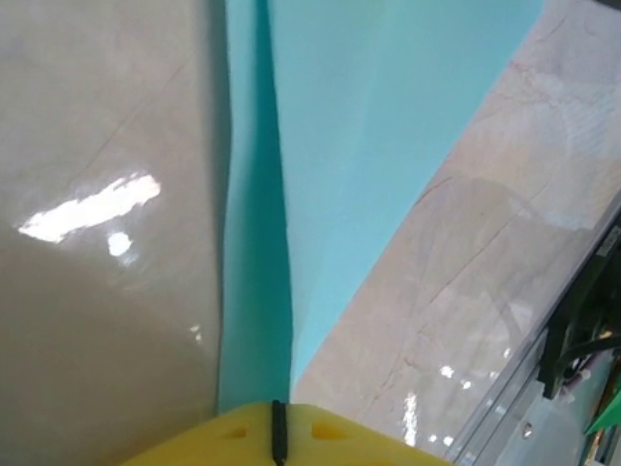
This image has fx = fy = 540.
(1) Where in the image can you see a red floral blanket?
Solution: no red floral blanket visible
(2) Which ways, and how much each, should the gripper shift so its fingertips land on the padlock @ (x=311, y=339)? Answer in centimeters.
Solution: not in frame
